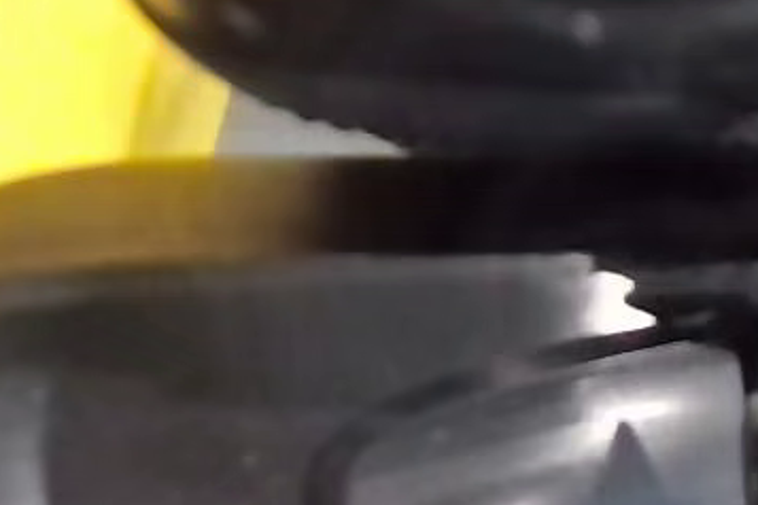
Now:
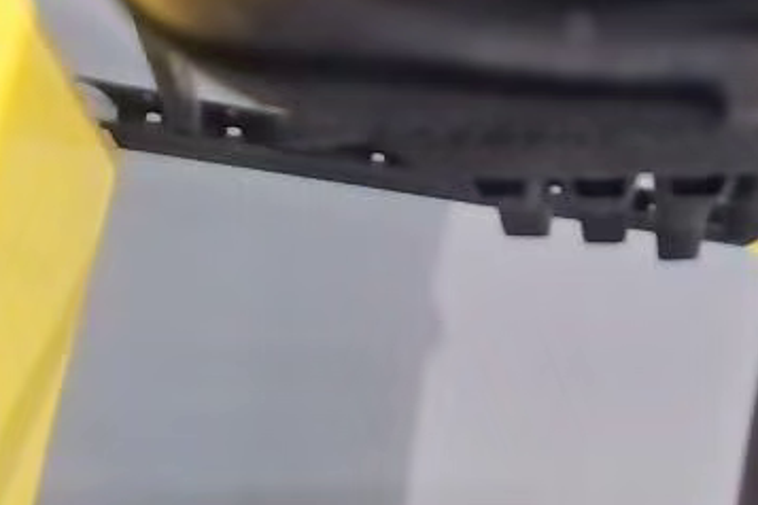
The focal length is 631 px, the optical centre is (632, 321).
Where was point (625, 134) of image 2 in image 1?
on the gripper
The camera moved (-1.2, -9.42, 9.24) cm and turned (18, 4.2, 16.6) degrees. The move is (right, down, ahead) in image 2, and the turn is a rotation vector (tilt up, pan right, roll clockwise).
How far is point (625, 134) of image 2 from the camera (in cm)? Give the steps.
Same point in image 1: it moves with the camera, so can't triangulate
Depth: about 5.9 cm
